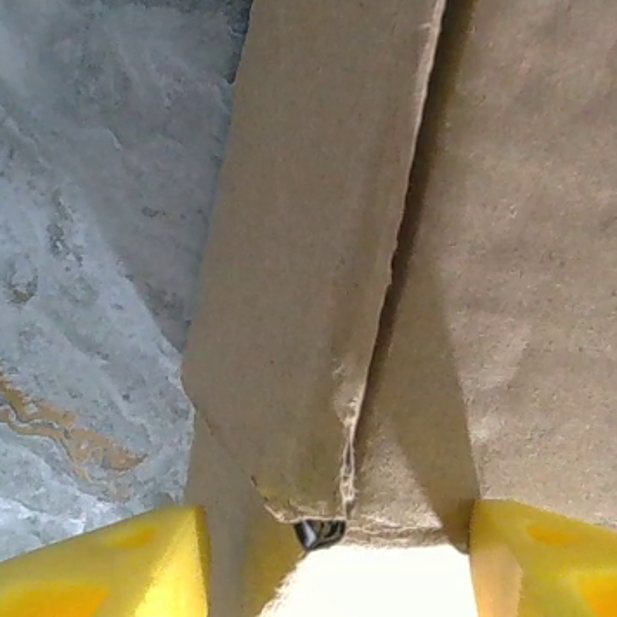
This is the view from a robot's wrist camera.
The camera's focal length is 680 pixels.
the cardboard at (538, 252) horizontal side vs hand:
right
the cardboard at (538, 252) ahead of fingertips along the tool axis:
14 mm
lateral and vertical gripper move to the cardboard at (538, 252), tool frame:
26 mm right, 37 mm up
